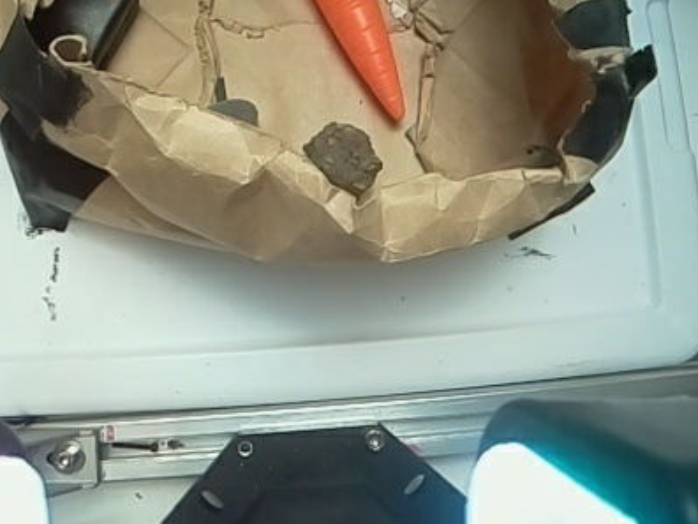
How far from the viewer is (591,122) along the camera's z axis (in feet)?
0.637

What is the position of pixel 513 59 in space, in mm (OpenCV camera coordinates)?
(84, -103, 309)

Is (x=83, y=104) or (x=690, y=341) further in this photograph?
(x=690, y=341)

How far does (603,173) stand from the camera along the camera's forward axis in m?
0.316

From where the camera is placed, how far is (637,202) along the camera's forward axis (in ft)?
1.045

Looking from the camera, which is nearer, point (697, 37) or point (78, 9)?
point (78, 9)

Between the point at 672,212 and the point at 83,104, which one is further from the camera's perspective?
the point at 672,212

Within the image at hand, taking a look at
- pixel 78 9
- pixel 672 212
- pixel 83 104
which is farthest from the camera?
pixel 672 212

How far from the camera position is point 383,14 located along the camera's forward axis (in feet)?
0.982

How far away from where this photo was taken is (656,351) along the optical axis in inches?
12.40

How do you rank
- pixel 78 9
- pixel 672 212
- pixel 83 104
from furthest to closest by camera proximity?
1. pixel 672 212
2. pixel 78 9
3. pixel 83 104

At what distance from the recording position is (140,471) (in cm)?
27.1

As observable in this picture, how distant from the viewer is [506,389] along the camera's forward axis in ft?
0.991

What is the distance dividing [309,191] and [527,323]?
0.567 feet

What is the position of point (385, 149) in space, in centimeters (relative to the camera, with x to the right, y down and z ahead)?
(1.9, -5.6, 29.8)

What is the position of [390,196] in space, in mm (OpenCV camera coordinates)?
(13, -20, 185)

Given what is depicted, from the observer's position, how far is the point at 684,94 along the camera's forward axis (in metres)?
0.327

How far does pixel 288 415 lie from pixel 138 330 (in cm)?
8.4

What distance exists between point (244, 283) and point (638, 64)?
0.183 m

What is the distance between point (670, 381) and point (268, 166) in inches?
9.87

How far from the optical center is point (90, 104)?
172 millimetres

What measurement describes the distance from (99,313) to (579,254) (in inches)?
9.49

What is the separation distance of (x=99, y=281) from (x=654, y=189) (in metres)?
0.286
